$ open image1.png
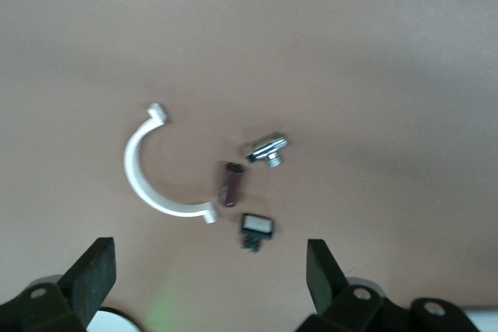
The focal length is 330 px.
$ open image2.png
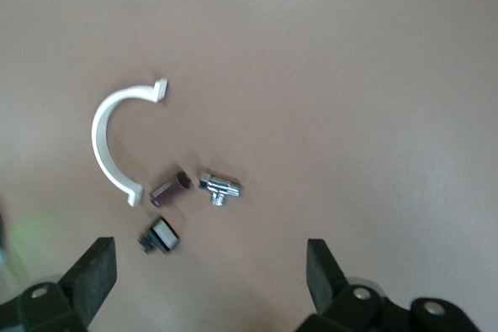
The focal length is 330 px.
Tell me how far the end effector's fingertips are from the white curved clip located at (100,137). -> 391 millimetres
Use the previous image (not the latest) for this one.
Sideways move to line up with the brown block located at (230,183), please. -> Right 9 millimetres
